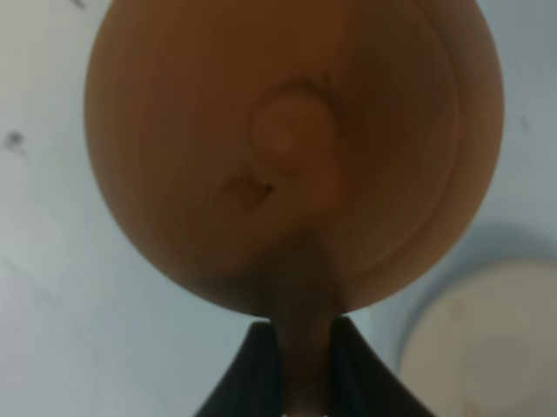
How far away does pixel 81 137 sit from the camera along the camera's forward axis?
8.45 inches

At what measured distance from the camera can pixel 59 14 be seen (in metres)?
0.207

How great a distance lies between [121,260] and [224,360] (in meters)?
0.063

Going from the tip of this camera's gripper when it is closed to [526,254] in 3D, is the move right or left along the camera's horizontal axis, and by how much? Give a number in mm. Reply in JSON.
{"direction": "right", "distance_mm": 112}

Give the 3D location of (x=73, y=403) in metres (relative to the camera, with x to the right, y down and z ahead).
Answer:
(-0.089, 0.084, 0.231)

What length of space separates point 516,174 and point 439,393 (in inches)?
4.23

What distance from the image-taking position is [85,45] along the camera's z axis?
21.0 centimetres

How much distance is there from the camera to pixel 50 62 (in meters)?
0.209

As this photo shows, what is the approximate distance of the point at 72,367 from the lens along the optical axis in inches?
9.01

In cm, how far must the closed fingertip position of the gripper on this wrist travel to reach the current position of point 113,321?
13.2

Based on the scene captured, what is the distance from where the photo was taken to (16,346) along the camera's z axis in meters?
0.225

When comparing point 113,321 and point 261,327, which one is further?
point 113,321

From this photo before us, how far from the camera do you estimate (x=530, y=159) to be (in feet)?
0.791

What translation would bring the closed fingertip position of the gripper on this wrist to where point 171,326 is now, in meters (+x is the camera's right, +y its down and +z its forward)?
(-0.050, 0.021, 0.112)

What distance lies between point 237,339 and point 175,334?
2.7 centimetres

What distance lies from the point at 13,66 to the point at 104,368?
129 mm

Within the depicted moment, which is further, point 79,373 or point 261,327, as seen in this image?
point 79,373

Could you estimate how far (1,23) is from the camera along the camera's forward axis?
0.204m

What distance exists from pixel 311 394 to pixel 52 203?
0.503 feet

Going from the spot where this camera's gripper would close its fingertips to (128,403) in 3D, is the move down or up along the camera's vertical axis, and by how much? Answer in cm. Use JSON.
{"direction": "down", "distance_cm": 5.5}

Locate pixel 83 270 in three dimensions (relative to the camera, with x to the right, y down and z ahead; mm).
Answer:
(-82, 26, 224)

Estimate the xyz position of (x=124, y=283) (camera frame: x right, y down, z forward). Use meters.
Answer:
(-0.067, 0.032, 0.227)

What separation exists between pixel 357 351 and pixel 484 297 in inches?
6.73

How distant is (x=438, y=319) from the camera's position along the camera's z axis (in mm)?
246

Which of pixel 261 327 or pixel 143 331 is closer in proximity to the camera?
pixel 261 327
